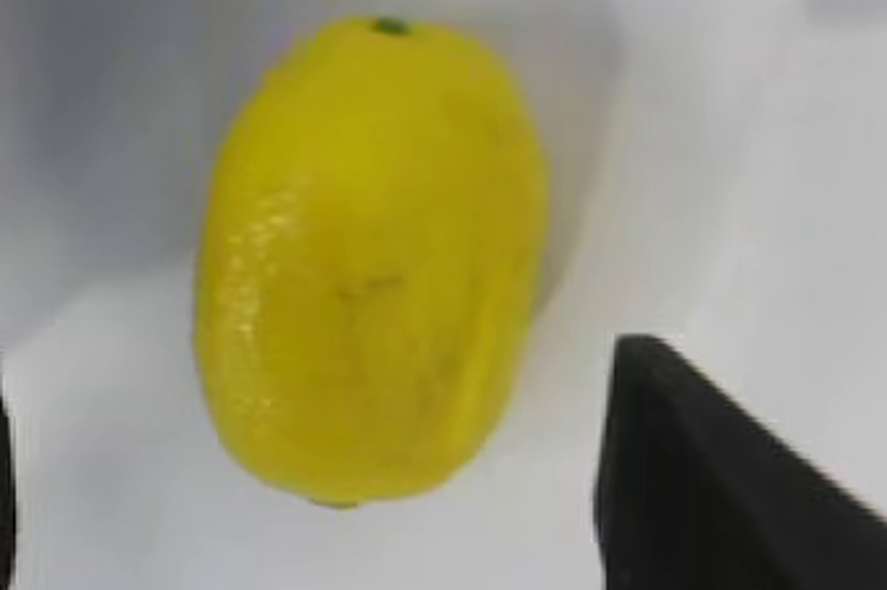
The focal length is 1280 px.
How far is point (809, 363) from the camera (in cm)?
18.8
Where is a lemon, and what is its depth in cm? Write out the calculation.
Location: (368, 266)
Edge pixels: (327, 505), (413, 25)
Span in pixels = √((413 - 327)² + (505 - 25)²) = 488 px
True span ≈ 7.0 cm
Distance from the camera = focal length × true span / span in pixels = 1280 × 7.0 / 488 = 18.4 cm
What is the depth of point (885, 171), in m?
0.181
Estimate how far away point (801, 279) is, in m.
0.187
